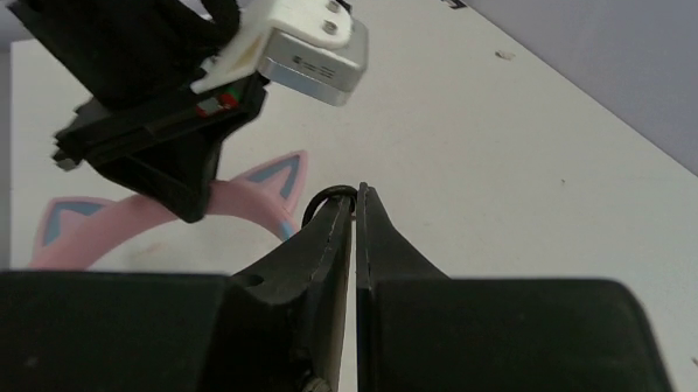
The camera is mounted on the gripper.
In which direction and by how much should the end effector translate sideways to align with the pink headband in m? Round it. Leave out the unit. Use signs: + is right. -0.18
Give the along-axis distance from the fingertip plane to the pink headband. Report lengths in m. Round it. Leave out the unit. 0.06
